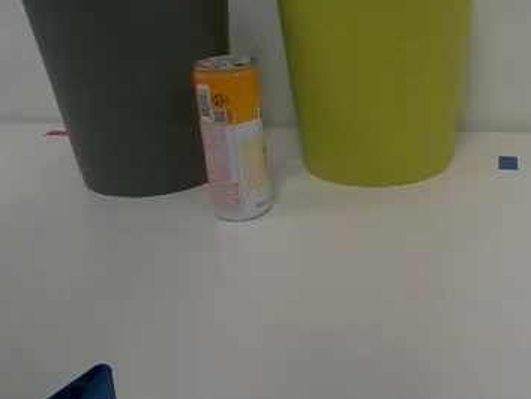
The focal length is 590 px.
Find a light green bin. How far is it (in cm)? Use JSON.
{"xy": [374, 51], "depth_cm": 50.0}
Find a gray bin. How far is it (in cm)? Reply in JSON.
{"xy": [125, 63], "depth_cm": 50.4}
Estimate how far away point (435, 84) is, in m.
0.532
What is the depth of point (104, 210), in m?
0.542
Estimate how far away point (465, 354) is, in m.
0.341
